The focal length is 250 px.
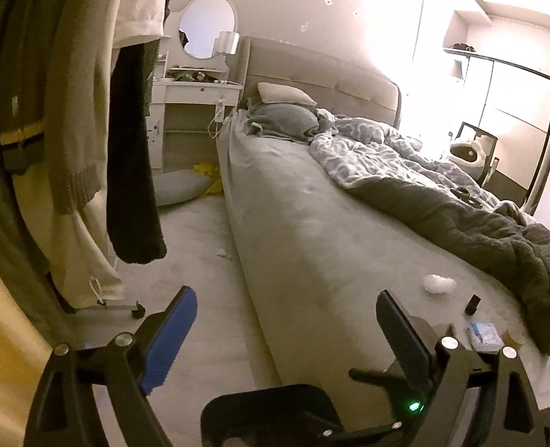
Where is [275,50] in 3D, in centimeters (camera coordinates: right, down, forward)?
(-1.3, -123.6, 143.5)

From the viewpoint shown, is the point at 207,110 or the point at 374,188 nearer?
the point at 374,188

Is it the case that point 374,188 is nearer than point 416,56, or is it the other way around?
point 374,188

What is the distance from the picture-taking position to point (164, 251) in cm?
55.9

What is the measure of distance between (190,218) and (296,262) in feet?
2.82

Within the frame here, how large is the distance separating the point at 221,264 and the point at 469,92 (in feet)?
9.14

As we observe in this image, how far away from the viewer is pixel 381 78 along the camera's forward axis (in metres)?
1.77

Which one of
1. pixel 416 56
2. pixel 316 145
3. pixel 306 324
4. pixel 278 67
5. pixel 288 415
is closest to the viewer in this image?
pixel 288 415

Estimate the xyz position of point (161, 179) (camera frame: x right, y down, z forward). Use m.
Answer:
(-0.649, -0.250, 1.276)

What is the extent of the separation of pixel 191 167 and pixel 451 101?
2.61 meters

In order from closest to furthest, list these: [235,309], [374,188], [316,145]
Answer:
1. [374,188]
2. [235,309]
3. [316,145]

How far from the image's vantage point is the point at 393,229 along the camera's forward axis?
1.793 ft

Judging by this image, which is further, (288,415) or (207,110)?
(207,110)

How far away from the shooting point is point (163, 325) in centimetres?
8.1

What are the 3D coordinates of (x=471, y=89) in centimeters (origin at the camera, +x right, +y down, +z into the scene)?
(202.0, -140.1, 163.1)

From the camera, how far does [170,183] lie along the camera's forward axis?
1260mm

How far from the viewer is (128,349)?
65mm

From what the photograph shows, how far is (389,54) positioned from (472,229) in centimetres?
211.8

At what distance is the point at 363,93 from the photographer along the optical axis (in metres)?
1.75

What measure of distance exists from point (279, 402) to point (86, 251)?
0.42 metres

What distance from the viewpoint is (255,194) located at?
0.81 meters

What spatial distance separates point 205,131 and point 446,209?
1536 mm

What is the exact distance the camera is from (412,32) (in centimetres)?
164.6
